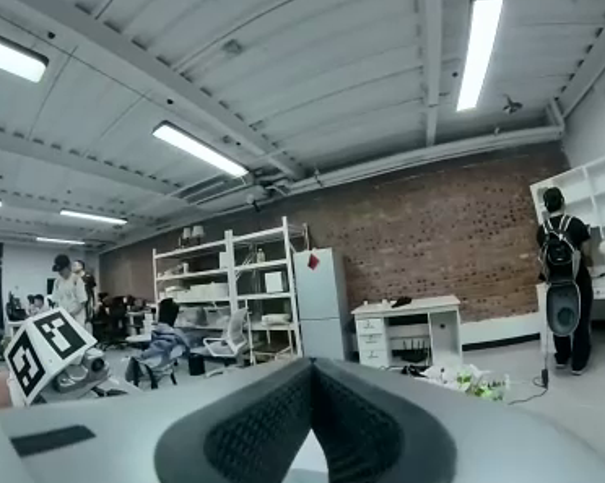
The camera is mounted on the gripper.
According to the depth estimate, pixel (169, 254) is 13.6 feet from the camera.
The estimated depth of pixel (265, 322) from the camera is 10.5 feet.
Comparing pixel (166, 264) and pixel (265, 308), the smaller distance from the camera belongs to pixel (265, 308).
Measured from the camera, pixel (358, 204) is 11.3 feet away.
